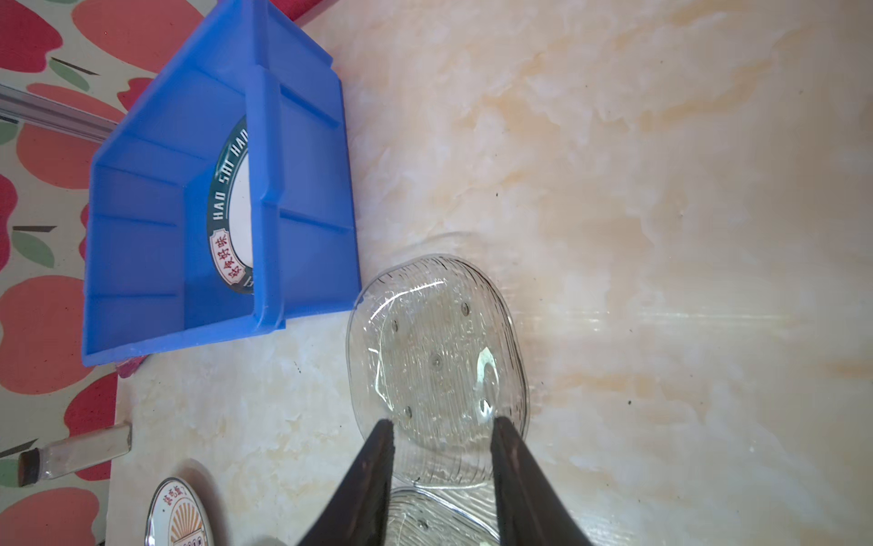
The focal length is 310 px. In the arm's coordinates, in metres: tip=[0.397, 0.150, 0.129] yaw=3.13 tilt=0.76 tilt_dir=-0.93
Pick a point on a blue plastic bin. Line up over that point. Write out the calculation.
Blue plastic bin: pixel (250, 73)
Going straight down, the gripper lands at: (530, 362)
Gap right in the picture ≈ -0.158 m
Gap up in the picture ≈ 0.183 m
Picture right, in the arm's axes = (cos(yaw), sin(yaw)) = (cos(3.13), sin(3.13)) = (-1.000, 0.012)
Picture up, in the arm's axes = (-sin(yaw), cos(yaw)) = (-0.012, -1.000)
Move = gap right × picture right + gap up × picture up = -0.158 × (-1.000, 0.012) + 0.183 × (-0.012, -1.000) = (0.156, -0.185) m
New position = tip + move = (0.397, 0.150) + (0.156, -0.185) = (0.553, -0.035) m
Distance to move = √(0.156² + (-0.185)²) = 0.242 m
Lined up to begin with (within 0.02 m)? 0.242 ≥ 0.02, so no
